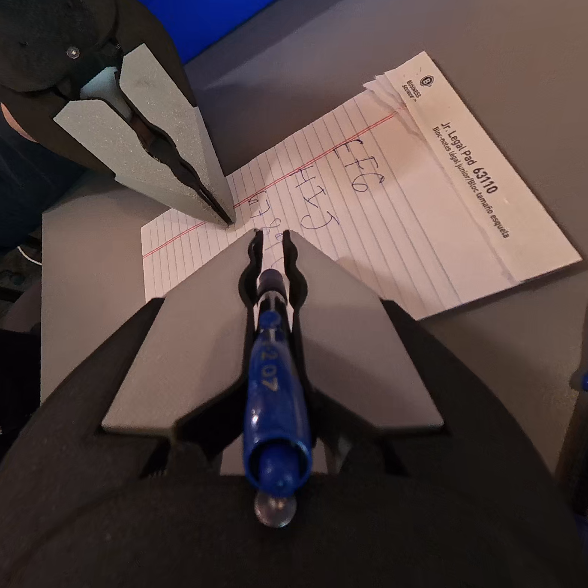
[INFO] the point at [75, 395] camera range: 6.9 cm.
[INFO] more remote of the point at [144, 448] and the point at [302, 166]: The point at [302, 166].
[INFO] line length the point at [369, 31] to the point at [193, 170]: 13.5 cm.
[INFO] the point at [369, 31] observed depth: 19.7 cm.
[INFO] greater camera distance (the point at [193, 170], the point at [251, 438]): The point at [193, 170].
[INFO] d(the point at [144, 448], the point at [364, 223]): 13.5 cm.
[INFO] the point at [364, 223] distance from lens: 16.6 cm.
